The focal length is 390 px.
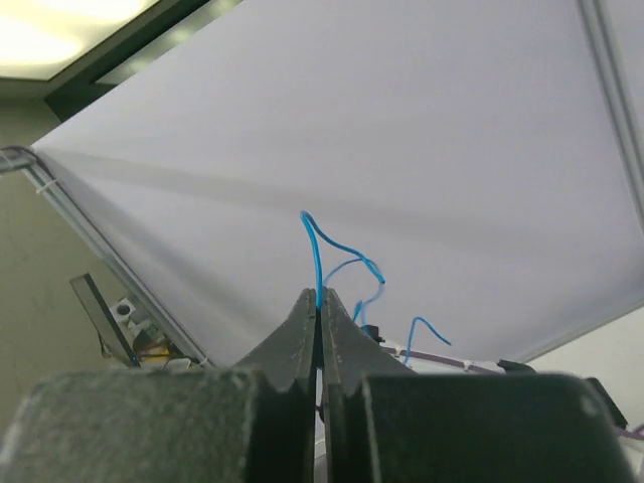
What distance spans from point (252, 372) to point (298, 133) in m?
0.743

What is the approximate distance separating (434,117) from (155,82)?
0.515 meters

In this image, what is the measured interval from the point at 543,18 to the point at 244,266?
73.1 centimetres

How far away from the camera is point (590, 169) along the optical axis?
2.619 feet

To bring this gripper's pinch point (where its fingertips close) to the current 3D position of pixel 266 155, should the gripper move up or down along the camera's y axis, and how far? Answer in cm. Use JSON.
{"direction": "up", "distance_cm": 19.3}

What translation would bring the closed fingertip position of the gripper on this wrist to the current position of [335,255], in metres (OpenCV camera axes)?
(0.028, 0.000, 0.693)

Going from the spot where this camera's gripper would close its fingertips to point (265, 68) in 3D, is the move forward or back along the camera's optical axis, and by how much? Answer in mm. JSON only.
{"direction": "forward", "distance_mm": 546}

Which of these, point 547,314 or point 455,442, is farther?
point 547,314

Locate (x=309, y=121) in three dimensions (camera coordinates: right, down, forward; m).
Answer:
(-0.026, -0.235, 0.733)

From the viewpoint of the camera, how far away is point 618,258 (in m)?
0.882

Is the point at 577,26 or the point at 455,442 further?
the point at 577,26

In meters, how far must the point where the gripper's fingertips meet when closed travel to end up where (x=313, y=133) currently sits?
0.637

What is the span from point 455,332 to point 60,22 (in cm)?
329.5

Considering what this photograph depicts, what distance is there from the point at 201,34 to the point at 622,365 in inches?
39.25

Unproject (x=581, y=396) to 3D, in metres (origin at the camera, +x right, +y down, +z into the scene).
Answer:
(0.021, 0.012, 0.032)

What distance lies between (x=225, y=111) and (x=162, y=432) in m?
0.757

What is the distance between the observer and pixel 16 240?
269.3cm

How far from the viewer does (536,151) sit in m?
0.778

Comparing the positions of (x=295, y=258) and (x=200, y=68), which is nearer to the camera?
(x=200, y=68)

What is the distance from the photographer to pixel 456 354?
3.156ft

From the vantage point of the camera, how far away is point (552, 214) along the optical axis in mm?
834

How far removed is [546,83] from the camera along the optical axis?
72.7 centimetres

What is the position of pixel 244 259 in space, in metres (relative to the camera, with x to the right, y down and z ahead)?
(-0.168, 0.026, 0.836)

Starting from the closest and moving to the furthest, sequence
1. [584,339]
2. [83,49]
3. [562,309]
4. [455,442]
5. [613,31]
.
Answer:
[455,442] < [613,31] < [584,339] < [562,309] < [83,49]

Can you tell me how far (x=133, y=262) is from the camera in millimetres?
828

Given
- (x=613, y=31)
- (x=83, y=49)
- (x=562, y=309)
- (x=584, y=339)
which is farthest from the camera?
(x=83, y=49)

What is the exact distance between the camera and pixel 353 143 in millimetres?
753
